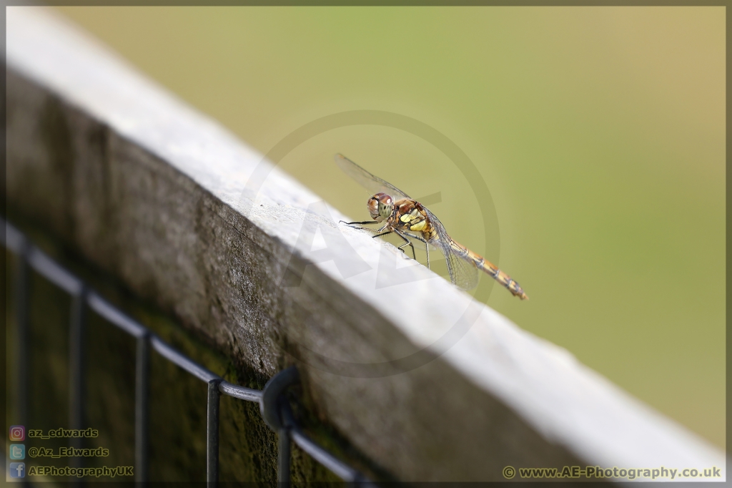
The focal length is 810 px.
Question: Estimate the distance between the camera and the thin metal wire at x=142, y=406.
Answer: It's 0.185 meters away.

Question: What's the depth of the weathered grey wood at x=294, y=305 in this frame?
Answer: The weathered grey wood at x=294, y=305 sits about 0.152 meters away.

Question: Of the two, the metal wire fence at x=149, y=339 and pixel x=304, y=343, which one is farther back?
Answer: Probably the metal wire fence at x=149, y=339.

